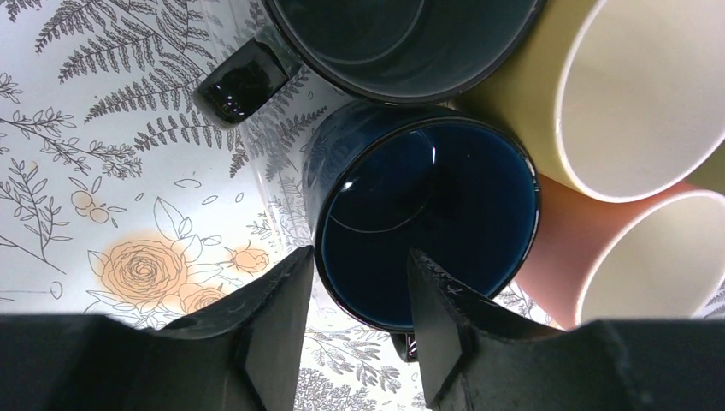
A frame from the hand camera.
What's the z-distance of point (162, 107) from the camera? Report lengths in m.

0.172 m.

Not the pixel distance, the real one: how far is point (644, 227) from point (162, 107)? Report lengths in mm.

240 mm.

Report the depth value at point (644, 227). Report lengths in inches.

7.0 in.

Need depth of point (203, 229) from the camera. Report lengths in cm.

20.0 cm.

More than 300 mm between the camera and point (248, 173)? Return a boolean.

False

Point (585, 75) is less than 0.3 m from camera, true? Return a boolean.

True

